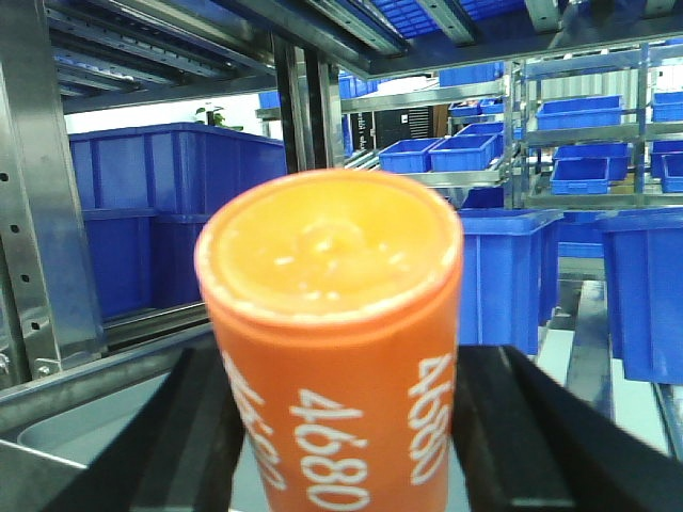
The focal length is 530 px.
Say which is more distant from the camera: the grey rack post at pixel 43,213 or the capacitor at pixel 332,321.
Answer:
The grey rack post
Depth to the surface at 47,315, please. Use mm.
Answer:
517 mm
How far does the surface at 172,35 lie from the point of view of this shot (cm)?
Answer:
88.8 cm
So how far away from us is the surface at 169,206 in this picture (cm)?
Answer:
90.8 cm
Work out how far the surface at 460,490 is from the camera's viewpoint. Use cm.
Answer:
37.1 cm
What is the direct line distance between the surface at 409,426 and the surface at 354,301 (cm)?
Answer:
2.6 cm
